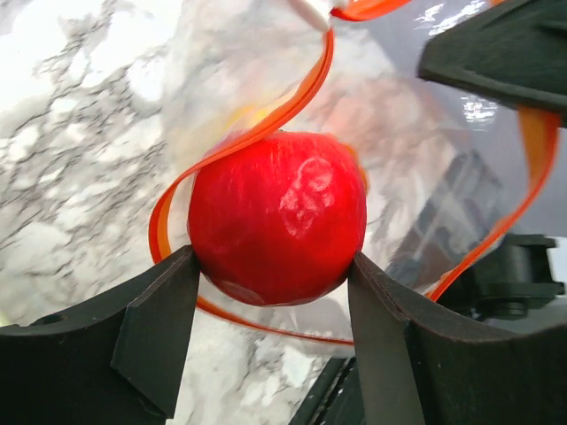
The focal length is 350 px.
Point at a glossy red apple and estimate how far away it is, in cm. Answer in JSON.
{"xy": [278, 207], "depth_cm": 11.8}
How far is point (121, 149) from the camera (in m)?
0.31
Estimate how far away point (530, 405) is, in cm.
4.1
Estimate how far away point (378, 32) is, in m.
0.59
